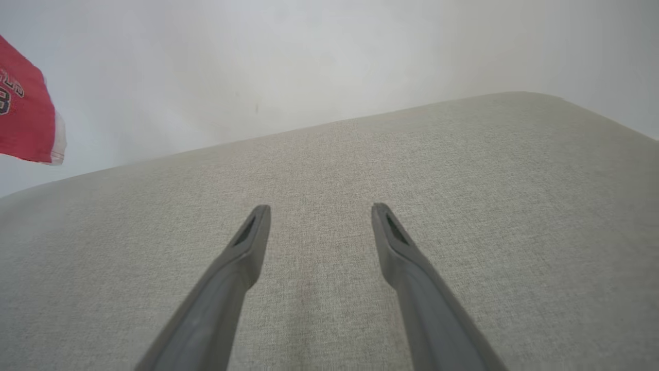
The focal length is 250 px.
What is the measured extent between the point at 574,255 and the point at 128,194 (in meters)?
0.424

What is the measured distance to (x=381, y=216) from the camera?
98 mm

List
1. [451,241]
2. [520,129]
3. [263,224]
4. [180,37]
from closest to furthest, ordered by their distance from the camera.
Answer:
[263,224] → [451,241] → [520,129] → [180,37]

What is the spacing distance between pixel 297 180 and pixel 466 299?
17.4cm

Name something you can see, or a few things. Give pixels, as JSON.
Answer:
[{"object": "garment", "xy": [22, 119]}]

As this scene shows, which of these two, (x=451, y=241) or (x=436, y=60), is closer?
(x=451, y=241)

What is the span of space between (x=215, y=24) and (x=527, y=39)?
585 mm

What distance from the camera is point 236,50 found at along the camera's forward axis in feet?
1.518

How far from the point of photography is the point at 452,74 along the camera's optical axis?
504mm

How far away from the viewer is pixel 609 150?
23.3 centimetres

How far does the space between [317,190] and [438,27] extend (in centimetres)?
42.1

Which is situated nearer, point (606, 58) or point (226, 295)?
point (226, 295)

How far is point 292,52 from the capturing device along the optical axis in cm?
46.9

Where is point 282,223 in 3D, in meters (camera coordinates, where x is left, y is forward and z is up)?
(0.039, 0.213, -0.033)

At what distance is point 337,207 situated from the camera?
217 millimetres

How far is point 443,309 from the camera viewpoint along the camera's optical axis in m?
0.064

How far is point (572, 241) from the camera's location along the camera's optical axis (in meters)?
0.162

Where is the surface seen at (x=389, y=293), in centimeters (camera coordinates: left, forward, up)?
(-3.8, 15.5, -6.8)
